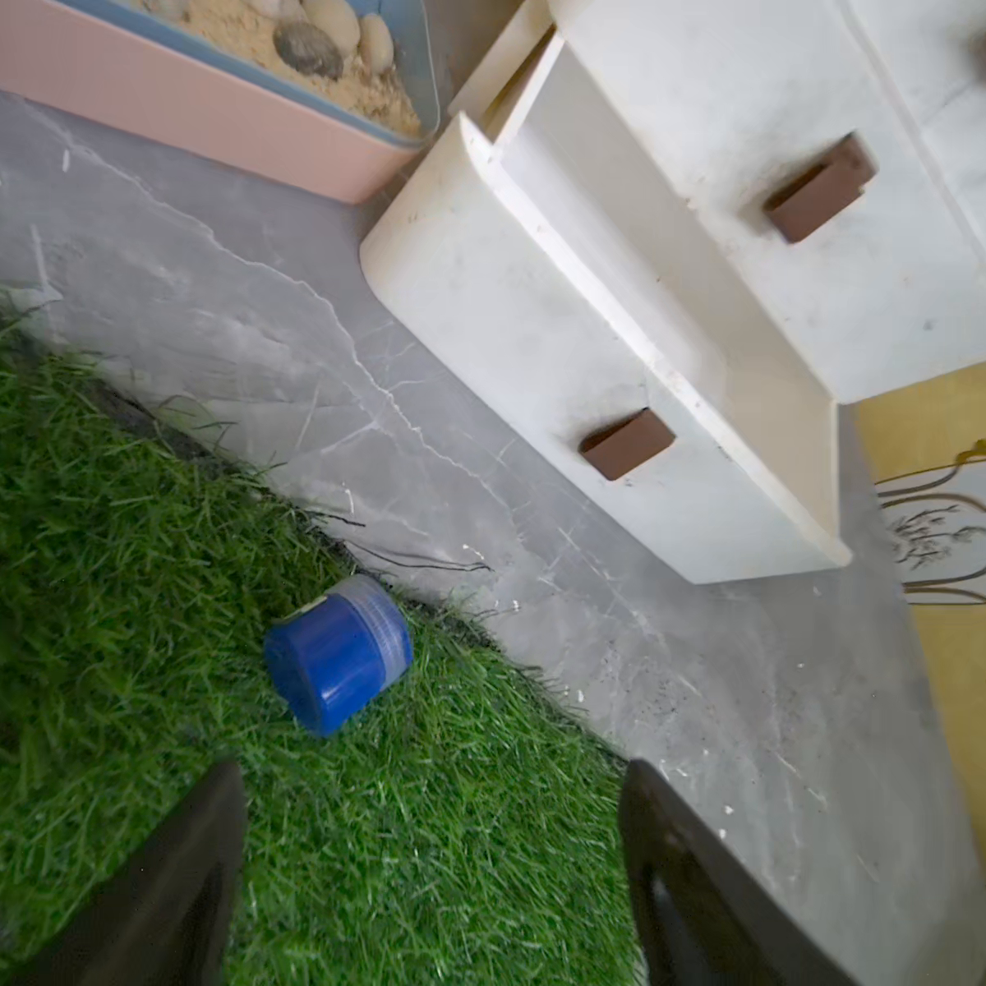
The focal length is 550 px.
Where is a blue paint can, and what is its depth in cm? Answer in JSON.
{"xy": [339, 648], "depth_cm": 15.5}
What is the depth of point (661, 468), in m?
0.257
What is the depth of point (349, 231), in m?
0.246
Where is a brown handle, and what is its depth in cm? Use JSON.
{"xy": [827, 186], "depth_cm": 22.4}
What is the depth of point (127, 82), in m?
0.175
